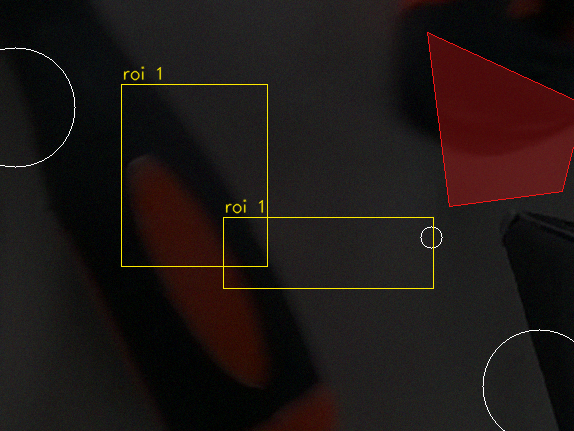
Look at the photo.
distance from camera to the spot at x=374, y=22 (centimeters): 12.5
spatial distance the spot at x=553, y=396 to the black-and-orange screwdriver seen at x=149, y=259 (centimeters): 5.1
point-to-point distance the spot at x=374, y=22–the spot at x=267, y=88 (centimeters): 2.1
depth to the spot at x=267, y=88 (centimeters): 11.8
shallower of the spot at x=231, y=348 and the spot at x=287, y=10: spot at x=231, y=348
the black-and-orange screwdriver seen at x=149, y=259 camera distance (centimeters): 9.8
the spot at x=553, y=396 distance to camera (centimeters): 9.6
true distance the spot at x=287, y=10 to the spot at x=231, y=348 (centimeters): 5.4
